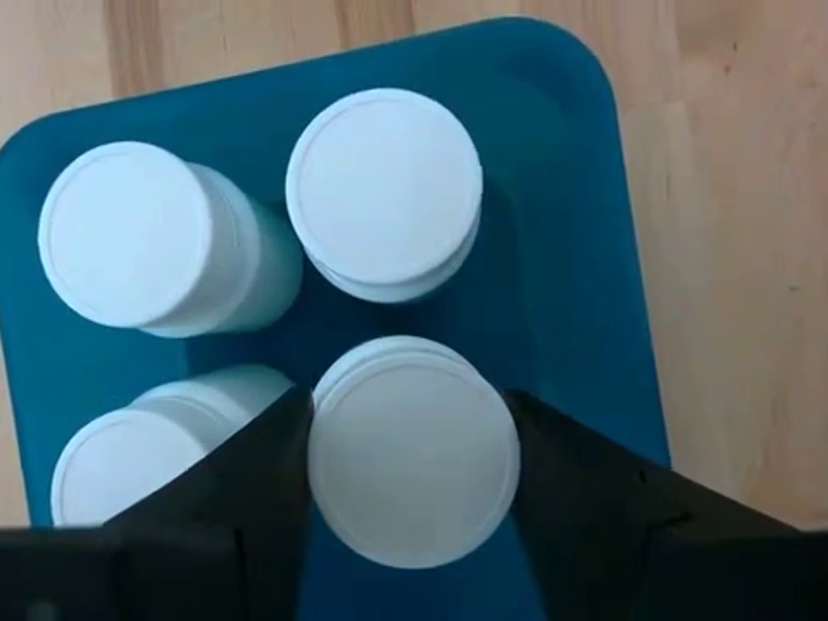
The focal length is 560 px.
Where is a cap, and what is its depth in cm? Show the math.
Position in the image: (316, 452)
Edge pixels: (414, 338), (414, 568)
Size in the image = 568 - 338 = 230 px
Real size: about 3.8 cm
Depth = focal length * real size / size in the image = 560 * 3.8 / 230 = 9.3 cm
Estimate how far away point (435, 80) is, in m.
0.15
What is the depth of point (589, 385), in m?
0.15
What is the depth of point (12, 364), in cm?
17.6
